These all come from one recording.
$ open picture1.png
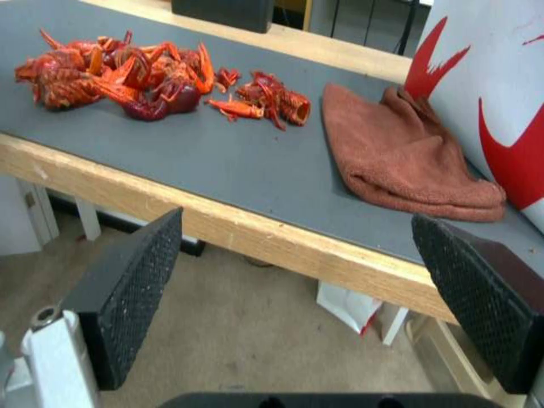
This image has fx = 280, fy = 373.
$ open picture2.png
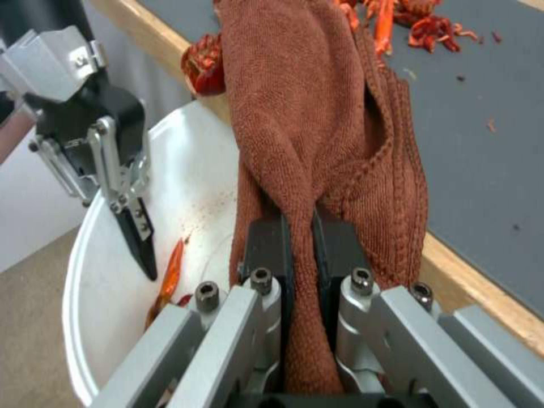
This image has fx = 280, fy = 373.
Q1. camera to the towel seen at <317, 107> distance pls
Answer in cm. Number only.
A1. 14.8

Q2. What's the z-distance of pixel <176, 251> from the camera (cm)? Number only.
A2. 27.1

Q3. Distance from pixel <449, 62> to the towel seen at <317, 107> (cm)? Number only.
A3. 17.9

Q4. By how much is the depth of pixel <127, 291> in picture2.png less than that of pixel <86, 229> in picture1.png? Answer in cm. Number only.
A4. 96.2

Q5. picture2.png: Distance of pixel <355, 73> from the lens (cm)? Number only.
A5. 15.1

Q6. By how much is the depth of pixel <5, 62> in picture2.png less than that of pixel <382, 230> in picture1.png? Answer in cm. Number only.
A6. 6.0

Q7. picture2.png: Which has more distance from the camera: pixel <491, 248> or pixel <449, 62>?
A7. pixel <449, 62>

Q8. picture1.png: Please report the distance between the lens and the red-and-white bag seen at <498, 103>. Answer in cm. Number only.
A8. 27.7

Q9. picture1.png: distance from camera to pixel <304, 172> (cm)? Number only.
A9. 25.6

